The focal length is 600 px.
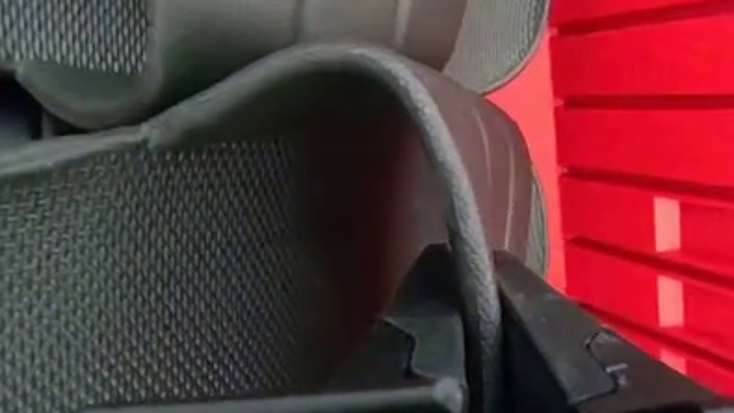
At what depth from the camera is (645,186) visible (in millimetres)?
233

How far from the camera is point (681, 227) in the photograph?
22.4 cm

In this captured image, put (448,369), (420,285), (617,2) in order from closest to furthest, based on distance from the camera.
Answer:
1. (448,369)
2. (420,285)
3. (617,2)

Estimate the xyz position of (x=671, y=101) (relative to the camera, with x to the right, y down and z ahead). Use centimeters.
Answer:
(11.5, -4.0, 21.6)

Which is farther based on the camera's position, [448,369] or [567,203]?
[567,203]

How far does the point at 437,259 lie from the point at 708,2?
16.6 centimetres

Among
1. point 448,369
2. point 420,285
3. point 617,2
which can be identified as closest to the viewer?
point 448,369

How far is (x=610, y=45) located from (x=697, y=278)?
9.8 cm

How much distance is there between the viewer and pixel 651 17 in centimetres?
21.6

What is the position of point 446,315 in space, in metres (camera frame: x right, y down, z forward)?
(0.010, 0.014, 0.078)

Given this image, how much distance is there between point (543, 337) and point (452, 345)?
0.011 metres

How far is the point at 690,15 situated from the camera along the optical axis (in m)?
0.202

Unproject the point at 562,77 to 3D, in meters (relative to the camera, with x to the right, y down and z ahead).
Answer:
(0.086, -0.057, 0.256)

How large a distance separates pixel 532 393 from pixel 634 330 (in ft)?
0.677

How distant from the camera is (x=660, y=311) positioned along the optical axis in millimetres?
239

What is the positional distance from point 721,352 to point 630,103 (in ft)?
0.331

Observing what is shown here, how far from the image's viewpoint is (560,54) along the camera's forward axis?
0.255 m

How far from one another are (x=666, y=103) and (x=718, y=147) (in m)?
0.026

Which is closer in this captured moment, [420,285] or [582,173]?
[420,285]

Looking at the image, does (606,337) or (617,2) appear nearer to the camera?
(606,337)

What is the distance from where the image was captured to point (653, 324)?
0.795ft

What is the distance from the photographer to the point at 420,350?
0.068 meters

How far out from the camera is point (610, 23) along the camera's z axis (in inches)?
9.10
